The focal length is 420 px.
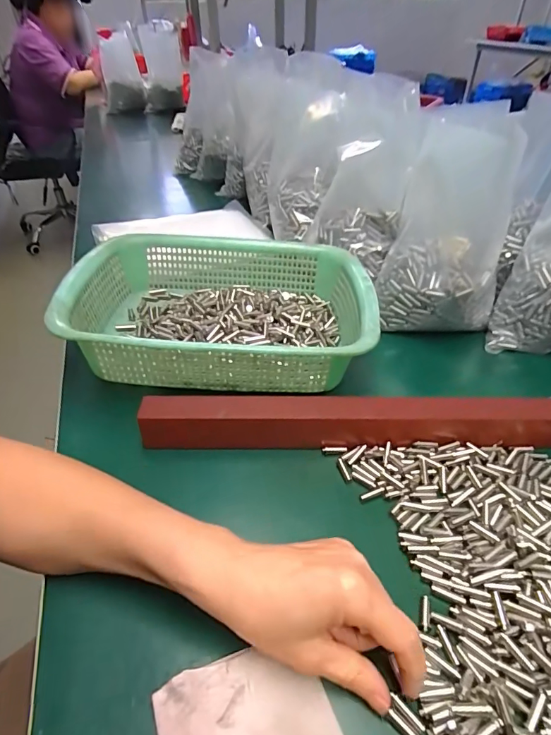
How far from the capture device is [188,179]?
93.4 centimetres

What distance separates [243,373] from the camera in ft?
1.253

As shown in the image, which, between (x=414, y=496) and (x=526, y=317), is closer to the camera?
(x=414, y=496)

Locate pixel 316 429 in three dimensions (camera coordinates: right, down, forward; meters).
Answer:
(0.034, 0.051, 0.349)

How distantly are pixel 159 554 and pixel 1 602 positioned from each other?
345 mm

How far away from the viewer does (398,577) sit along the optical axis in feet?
0.928

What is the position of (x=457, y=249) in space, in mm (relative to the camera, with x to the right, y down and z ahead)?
(208, -136, 484)

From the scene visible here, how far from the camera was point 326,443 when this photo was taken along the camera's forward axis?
362 mm

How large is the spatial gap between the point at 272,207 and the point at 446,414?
0.427 meters

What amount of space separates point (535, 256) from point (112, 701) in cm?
51.9

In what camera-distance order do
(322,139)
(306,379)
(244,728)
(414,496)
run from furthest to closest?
(322,139)
(306,379)
(414,496)
(244,728)

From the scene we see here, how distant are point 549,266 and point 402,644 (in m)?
0.389

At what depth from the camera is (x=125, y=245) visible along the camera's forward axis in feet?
1.620

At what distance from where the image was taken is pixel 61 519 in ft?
0.830

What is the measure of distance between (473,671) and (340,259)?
1.310 ft

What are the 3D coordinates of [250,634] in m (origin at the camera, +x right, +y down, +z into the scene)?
(-0.013, 0.139, 0.222)

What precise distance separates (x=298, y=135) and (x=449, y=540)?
579 millimetres

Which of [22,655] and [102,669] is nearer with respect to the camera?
[102,669]

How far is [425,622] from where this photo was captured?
25.6cm

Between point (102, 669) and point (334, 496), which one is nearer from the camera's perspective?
point (102, 669)

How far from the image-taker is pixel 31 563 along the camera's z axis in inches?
10.44

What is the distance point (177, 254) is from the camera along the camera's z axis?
51.3 centimetres

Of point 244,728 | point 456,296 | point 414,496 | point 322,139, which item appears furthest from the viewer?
point 322,139
